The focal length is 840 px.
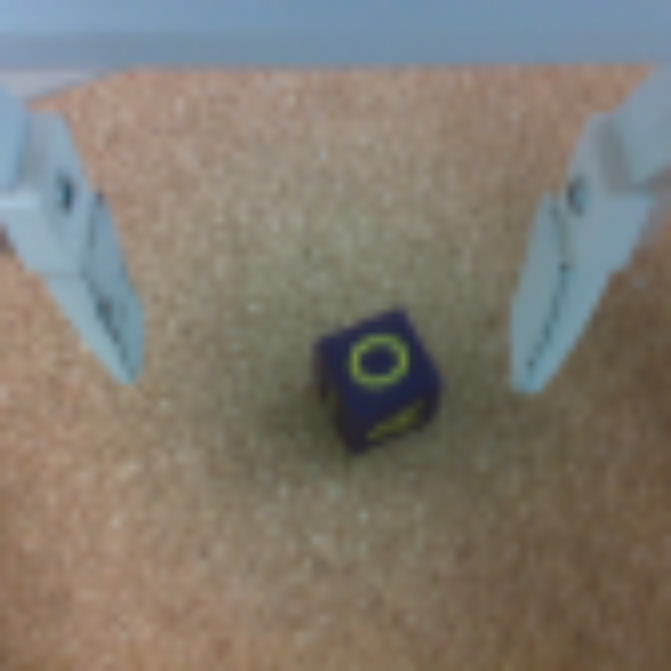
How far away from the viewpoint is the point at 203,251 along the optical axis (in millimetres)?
359

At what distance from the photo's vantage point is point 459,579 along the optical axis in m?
0.29

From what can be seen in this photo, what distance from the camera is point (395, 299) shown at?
0.35 m

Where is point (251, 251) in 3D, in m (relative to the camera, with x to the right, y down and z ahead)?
(-0.039, -0.037, 0.360)

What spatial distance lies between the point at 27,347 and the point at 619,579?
0.780 ft

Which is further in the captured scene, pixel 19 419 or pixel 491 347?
pixel 491 347

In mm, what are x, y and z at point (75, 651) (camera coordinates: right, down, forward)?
(-88, 103, 278)

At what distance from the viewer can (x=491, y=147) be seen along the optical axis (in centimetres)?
39.4

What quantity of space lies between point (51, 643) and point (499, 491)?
0.533 feet

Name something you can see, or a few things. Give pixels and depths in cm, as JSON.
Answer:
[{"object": "block", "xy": [379, 379], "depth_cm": 29.4}]

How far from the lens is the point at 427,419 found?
0.32m

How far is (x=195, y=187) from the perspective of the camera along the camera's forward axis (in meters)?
0.38

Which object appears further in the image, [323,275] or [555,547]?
[323,275]

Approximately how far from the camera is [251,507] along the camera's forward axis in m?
0.30

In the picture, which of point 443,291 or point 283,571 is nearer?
point 283,571

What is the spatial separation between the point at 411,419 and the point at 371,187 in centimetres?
12.3

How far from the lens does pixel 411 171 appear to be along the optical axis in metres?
0.39

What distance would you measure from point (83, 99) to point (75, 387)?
6.00 inches
